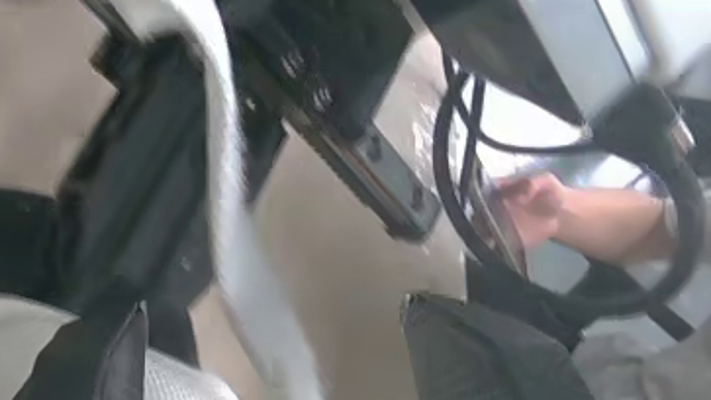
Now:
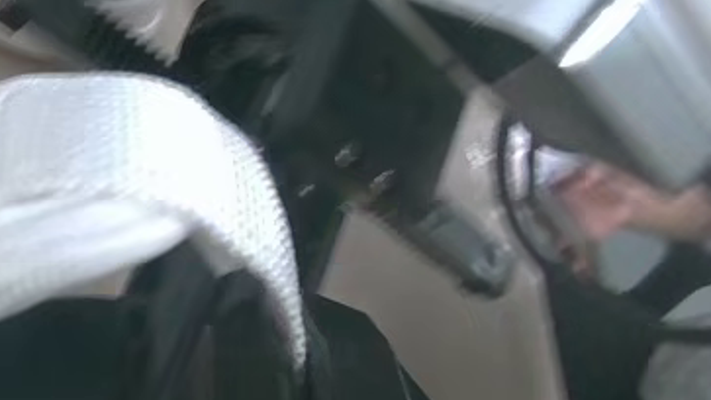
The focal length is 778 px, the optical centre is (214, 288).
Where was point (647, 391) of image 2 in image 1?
hidden
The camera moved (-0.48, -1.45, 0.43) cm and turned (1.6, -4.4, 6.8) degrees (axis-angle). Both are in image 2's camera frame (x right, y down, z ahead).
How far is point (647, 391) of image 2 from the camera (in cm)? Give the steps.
In image 1: hidden, so can't triangulate
Depth by eye ≈ 83.4 cm
